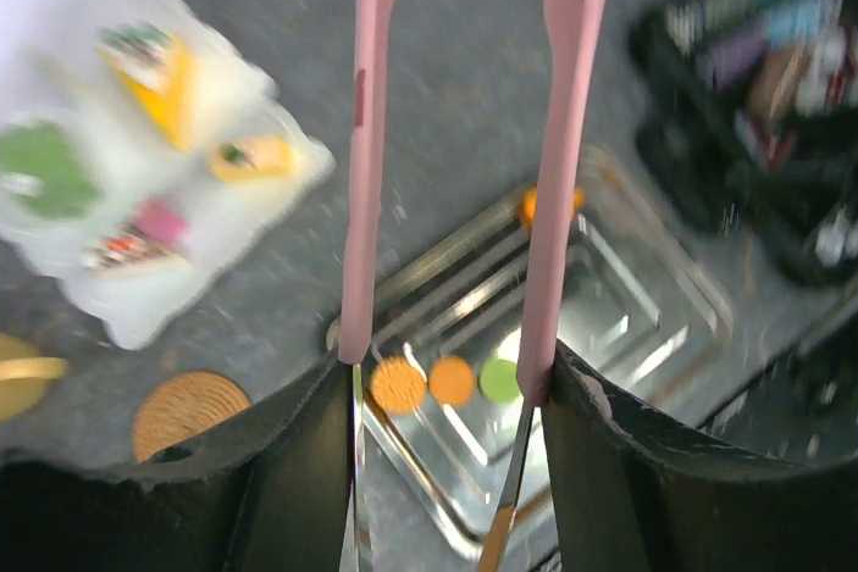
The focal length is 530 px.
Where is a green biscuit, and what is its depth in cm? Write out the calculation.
Pixel: (497, 379)
Endpoints: (499, 359), (499, 403)
Span in pixels = 403 - 359 = 44 px
True span ≈ 3.9 cm
Distance = focal length × true span / span in pixels = 530 × 3.9 / 44 = 47.0 cm
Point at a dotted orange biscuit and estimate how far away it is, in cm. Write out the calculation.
Pixel: (397, 388)
Endpoints: (377, 366), (417, 407)
Span in pixels = √((417 - 377)² + (407 - 366)²) = 57 px
True span ≈ 5.1 cm
Distance = focal length × true span / span in pixels = 530 × 5.1 / 57 = 47.4 cm
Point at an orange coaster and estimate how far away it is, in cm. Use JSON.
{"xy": [199, 398], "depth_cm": 45.2}
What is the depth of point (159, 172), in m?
0.351
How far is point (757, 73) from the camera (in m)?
0.511
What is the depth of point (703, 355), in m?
0.516
